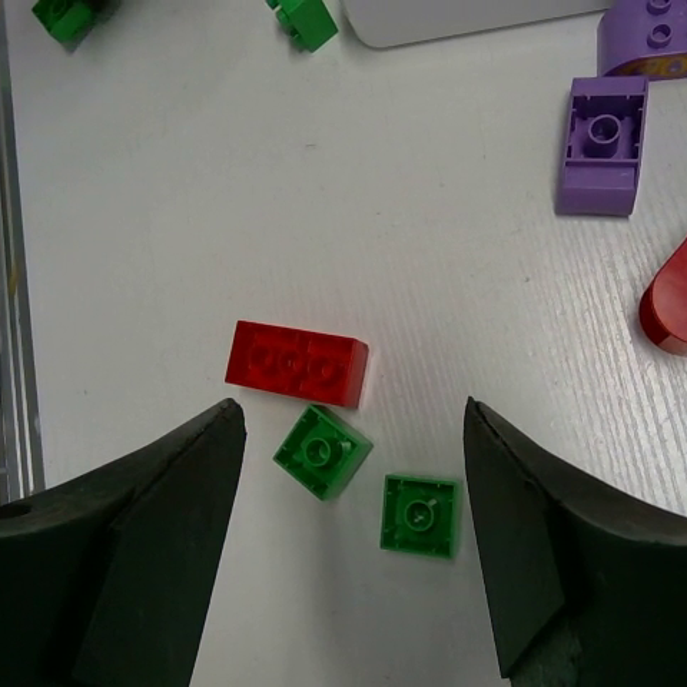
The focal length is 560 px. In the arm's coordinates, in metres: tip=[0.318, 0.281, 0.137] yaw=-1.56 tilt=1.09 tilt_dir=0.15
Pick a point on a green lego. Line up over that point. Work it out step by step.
Green lego: at (308, 22)
Going straight down, the gripper lands at: (432, 433)
Gap right in the picture ≈ -0.060 m
Gap up in the picture ≈ 0.216 m
Picture right, in the arm's axes = (cos(yaw), sin(yaw)) = (cos(-1.56), sin(-1.56)) = (0.011, -1.000)
Picture up, in the arm's axes = (-sin(yaw), cos(yaw)) = (1.000, 0.011)
Move = gap right * picture right + gap up * picture up = -0.060 * (0.011, -1.000) + 0.216 * (1.000, 0.011) = (0.215, 0.062) m
Target = tip + move = (0.318, 0.281) + (0.215, 0.062) = (0.533, 0.343) m
Length of the move = sqrt(0.215^2 + 0.062^2) = 0.224 m
Lined up before moving (within 0.02 m)? 0.224 >= 0.02, so no
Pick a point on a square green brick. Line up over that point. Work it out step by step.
Square green brick: at (324, 451)
Going straight down, the gripper lands at: (432, 433)
Gap right in the picture ≈ -0.050 m
Gap up in the picture ≈ -0.008 m
Picture right, in the arm's axes = (cos(yaw), sin(yaw)) = (cos(-1.56), sin(-1.56)) = (0.011, -1.000)
Picture up, in the arm's axes = (-sin(yaw), cos(yaw)) = (1.000, 0.011)
Move = gap right * picture right + gap up * picture up = -0.050 * (0.011, -1.000) + (-0.008) * (1.000, 0.011) = (-0.009, 0.050) m
Target = tip + move = (0.318, 0.281) + (-0.009, 0.050) = (0.309, 0.331) m
Length of the move = sqrt((-0.009)^2 + 0.050^2) = 0.051 m
Lined up before moving (within 0.02 m)? 0.051 >= 0.02, so no
